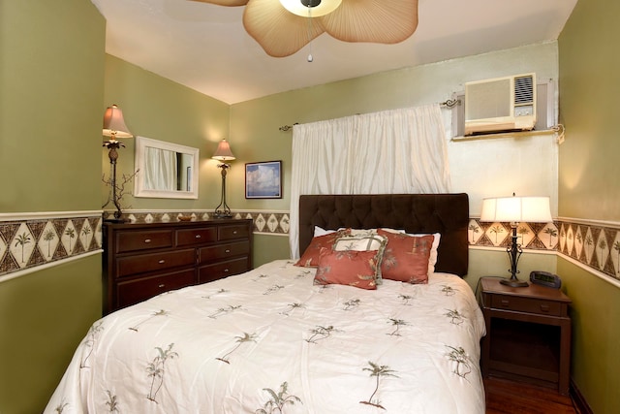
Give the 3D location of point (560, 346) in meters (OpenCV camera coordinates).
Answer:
(1.64, 0.91, 1.92)

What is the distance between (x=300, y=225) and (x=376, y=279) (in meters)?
1.32

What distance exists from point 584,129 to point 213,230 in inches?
122

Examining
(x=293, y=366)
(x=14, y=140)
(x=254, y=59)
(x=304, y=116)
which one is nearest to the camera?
(x=293, y=366)

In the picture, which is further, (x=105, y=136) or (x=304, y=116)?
(x=304, y=116)

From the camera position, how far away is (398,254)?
219cm

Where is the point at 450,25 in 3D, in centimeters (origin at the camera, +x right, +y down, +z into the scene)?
(106, -136, 220)

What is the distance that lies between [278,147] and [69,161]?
210 cm

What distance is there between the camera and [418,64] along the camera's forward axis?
2.77 meters

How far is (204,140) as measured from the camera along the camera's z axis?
361 cm

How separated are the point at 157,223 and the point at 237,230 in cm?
98

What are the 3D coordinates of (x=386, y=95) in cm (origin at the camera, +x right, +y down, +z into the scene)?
(76, -112, 295)

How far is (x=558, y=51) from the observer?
7.61 ft

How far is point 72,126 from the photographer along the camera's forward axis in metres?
1.85

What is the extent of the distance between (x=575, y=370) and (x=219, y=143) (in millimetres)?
3895

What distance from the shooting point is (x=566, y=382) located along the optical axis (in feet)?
6.21

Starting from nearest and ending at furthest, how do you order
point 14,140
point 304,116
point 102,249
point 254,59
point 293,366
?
point 293,366, point 14,140, point 102,249, point 254,59, point 304,116

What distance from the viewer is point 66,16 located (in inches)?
70.7

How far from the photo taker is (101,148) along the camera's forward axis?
2143 millimetres

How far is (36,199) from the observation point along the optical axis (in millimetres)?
1608

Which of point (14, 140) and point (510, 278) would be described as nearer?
point (14, 140)

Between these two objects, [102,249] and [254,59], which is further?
[254,59]

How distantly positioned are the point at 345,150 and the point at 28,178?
2.44m
